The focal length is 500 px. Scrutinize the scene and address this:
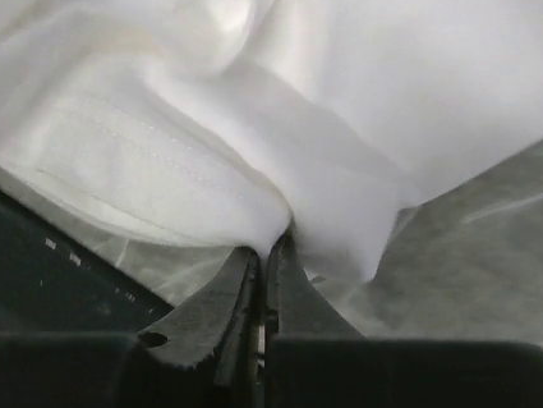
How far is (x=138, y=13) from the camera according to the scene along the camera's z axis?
15.5 cm

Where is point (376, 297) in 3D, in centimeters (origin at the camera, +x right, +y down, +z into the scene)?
(4.2, 3.7, 20.0)

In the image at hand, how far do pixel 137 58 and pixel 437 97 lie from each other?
97mm

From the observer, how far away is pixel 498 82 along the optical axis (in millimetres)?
154

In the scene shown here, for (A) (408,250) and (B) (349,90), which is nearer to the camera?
(B) (349,90)

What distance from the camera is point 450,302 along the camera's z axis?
19.9 centimetres

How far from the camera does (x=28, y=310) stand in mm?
212

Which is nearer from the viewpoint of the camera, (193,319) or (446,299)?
(193,319)

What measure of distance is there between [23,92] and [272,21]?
8.8 centimetres

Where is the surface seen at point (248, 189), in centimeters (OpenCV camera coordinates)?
(-0.8, -0.5, 16.7)

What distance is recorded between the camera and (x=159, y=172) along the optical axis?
0.562 ft

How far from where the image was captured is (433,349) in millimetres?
33

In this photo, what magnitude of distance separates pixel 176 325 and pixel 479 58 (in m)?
0.12

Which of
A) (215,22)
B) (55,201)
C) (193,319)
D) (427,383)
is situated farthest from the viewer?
(55,201)

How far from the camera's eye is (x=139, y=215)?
0.588 ft

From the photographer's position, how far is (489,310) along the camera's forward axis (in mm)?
199

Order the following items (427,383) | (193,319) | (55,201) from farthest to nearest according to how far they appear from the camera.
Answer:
(55,201) → (193,319) → (427,383)

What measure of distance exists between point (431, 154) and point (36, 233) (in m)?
0.15

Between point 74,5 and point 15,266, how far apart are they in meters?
0.11

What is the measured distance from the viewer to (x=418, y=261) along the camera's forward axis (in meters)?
0.19

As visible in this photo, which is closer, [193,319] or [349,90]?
[193,319]

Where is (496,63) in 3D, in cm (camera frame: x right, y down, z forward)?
(7.0, -4.3, 15.1)

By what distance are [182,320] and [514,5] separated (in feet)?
0.43
